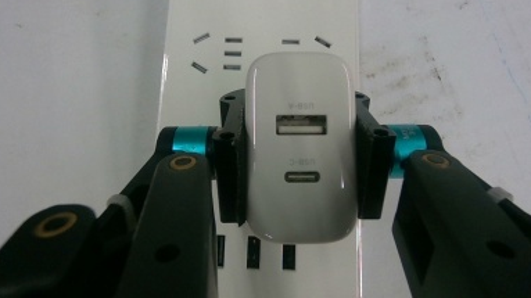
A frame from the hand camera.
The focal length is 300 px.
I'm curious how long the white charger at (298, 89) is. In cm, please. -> 5.7
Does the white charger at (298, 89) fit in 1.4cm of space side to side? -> No
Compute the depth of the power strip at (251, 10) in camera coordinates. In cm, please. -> 13.6
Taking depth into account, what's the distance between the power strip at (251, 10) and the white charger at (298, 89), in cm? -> 6.3
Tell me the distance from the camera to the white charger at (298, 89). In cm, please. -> 9.2
